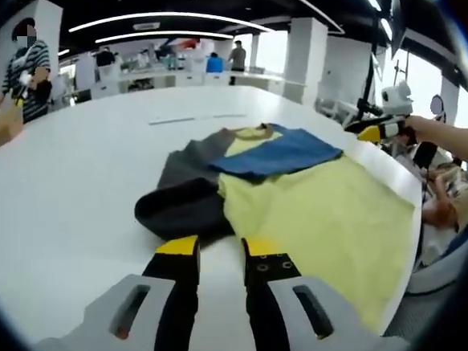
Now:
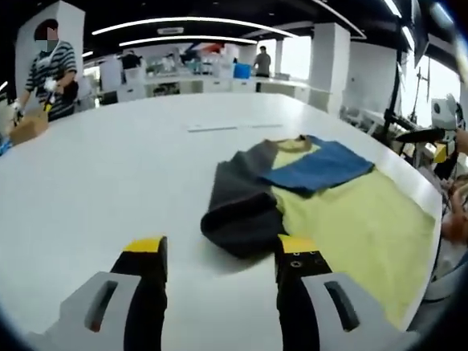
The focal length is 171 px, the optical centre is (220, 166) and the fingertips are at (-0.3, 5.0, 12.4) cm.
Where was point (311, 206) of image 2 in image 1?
[260, 192]
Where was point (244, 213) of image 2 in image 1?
[182, 198]
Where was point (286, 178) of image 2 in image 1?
[236, 165]
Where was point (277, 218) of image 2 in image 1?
[218, 204]
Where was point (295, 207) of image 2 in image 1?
[242, 193]
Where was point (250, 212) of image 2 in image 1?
[187, 198]
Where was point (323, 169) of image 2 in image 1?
[283, 156]
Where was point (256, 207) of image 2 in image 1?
[193, 193]
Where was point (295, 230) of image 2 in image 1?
[237, 216]
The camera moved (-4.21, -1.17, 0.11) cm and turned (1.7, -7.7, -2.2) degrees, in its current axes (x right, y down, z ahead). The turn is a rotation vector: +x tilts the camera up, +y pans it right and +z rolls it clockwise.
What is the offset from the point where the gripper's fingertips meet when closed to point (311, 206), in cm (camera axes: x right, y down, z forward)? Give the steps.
Same point in image 1: (260, 192)
Lens distortion: too large to triangulate
Depth: about 20.7 cm
Right of the camera: about 12.6 cm
Down from the camera: about 5.6 cm
From the fingertips = (right, down, depth) - fingertips = (12.6, 5.6, 20.7) - (-0.3, 5.0, 12.4) = (12.9, 0.6, 8.3) cm
Between the fingers? no
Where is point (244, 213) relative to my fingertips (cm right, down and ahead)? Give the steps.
Same point in image 1: (182, 198)
Lens distortion: small
Without the rotation = (182, 198) rotated by (-1.7, 7.7, 2.2) degrees = (204, 202)
Disparity in x = 204 - 244 = -40 px
Pixels from centre = 204 - 220 = -16 px
Depth = (focal length * move right - pixels from centre * move ahead) / disparity = (171 * (-4.21) - (-16) * 0.11) / (-40) = (-719.91 - (-1.76)) / (-40) = -718.15 / (-40) = 18.0 cm
Right of the camera: about 2.6 cm
Down from the camera: about 5.1 cm
From the fingertips = (right, down, depth) - fingertips = (2.6, 5.1, 18.0) - (-0.3, 5.0, 12.4) = (2.9, 0.1, 5.6) cm
Between the fingers? no
